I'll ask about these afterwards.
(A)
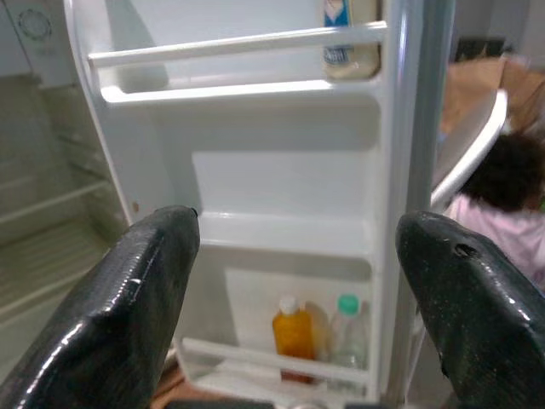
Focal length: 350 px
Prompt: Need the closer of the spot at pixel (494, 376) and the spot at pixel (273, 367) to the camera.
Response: Pretty sure it's the spot at pixel (494, 376).

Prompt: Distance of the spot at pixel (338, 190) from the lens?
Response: 42.7 centimetres from the camera.

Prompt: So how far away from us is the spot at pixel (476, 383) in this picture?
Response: The spot at pixel (476, 383) sits about 6.7 centimetres away.

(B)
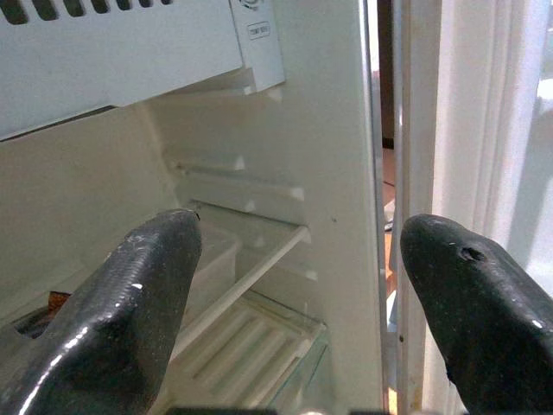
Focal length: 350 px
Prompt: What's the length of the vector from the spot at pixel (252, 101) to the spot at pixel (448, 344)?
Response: Roughly 32.1 centimetres in a straight line.

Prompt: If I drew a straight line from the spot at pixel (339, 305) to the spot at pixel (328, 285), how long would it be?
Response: Around 3.3 centimetres.

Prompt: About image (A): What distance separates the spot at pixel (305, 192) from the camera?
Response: About 44.4 centimetres from the camera.

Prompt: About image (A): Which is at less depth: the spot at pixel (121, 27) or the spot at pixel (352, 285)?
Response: The spot at pixel (121, 27) is in front.

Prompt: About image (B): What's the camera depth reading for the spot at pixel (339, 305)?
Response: Maybe 45.5 centimetres.

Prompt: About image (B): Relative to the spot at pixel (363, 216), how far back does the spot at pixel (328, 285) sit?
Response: The spot at pixel (328, 285) is farther by 8.5 centimetres.

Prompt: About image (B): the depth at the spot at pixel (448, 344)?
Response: That's 7.9 centimetres.

